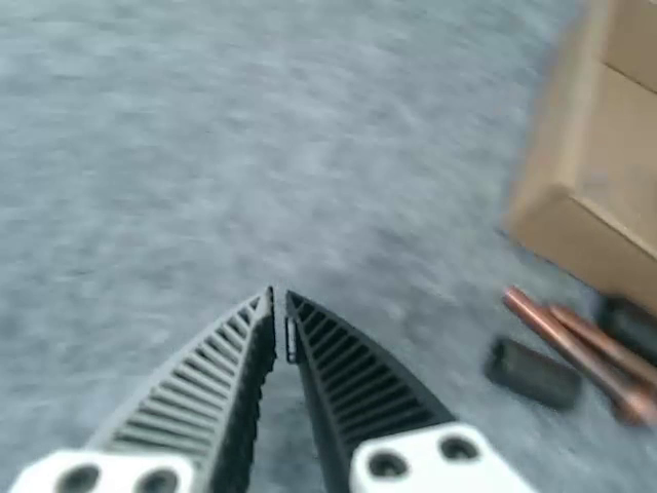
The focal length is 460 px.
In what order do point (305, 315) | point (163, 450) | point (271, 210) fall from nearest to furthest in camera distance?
point (163, 450) < point (305, 315) < point (271, 210)

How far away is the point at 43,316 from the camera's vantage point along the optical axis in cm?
15.4

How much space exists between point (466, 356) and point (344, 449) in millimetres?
109

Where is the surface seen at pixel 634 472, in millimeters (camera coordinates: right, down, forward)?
(114, 83, 170)

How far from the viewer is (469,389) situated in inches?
6.78

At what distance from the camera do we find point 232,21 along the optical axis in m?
0.220

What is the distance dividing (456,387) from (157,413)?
11.8cm

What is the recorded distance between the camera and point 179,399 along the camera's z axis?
0.089 meters

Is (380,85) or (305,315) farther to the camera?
(380,85)

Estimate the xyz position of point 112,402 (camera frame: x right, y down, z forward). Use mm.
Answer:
(-67, 48, 147)

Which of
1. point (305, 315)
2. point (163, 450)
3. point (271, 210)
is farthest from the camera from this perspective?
point (271, 210)

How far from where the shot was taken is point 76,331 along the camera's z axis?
15.4 cm

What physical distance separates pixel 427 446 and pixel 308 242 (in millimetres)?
113

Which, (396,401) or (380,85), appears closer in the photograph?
(396,401)

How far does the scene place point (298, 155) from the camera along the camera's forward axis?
0.656 ft

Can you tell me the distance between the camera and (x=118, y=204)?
17.4 centimetres

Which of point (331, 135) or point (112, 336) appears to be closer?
point (112, 336)

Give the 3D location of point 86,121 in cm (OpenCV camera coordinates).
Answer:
(-9.6, -5.1, 18.7)

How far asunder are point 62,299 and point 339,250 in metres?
0.099

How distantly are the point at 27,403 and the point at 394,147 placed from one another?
0.553 feet

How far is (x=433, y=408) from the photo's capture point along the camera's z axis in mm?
86

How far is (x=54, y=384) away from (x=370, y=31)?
210 millimetres

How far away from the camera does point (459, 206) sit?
20.3 centimetres
